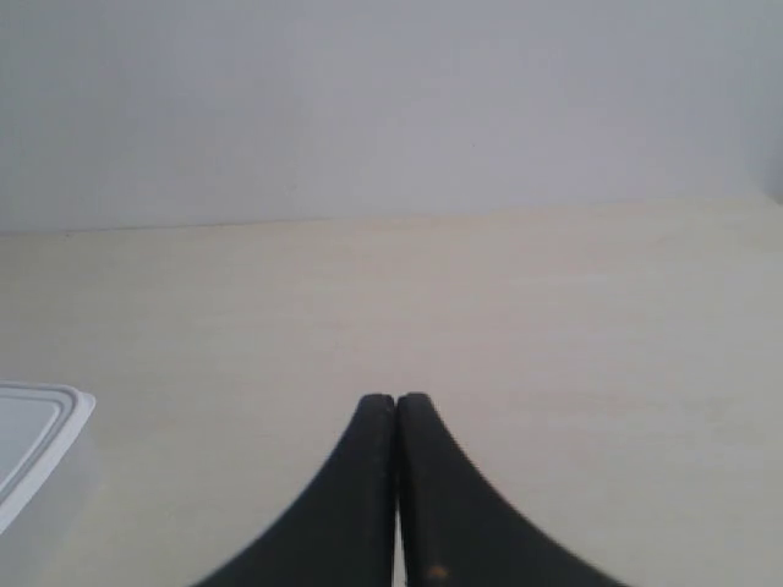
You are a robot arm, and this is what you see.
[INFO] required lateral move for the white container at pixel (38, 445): left
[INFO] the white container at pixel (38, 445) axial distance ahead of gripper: 17.4 centimeters
